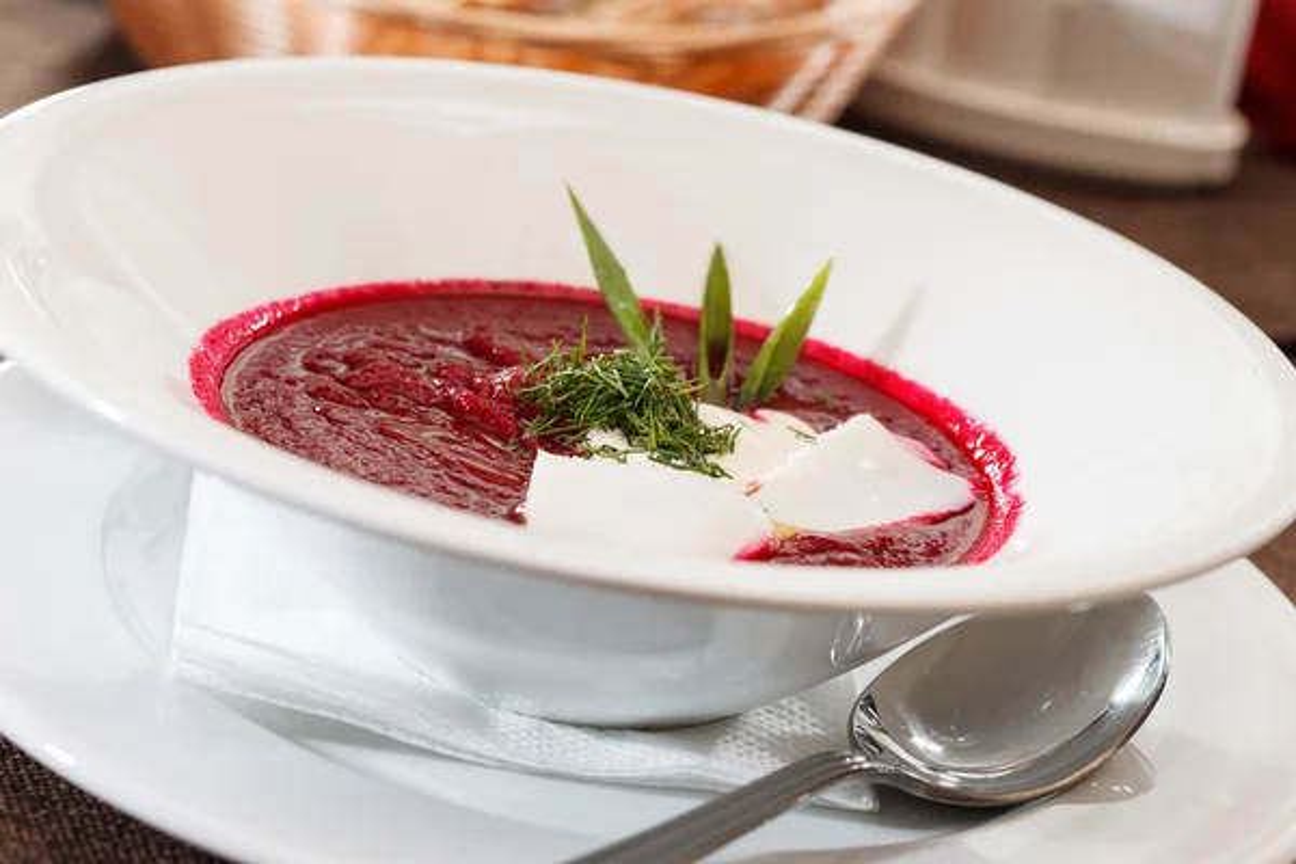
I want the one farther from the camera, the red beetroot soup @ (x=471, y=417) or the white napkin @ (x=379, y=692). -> the red beetroot soup
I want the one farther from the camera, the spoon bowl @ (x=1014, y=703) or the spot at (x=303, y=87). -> the spot at (x=303, y=87)
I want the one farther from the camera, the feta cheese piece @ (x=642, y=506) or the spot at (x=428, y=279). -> the spot at (x=428, y=279)
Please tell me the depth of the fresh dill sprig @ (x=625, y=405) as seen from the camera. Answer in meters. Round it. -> 0.45 meters
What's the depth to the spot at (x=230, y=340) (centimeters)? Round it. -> 48 centimeters
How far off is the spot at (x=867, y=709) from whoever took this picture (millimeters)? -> 407 millimeters
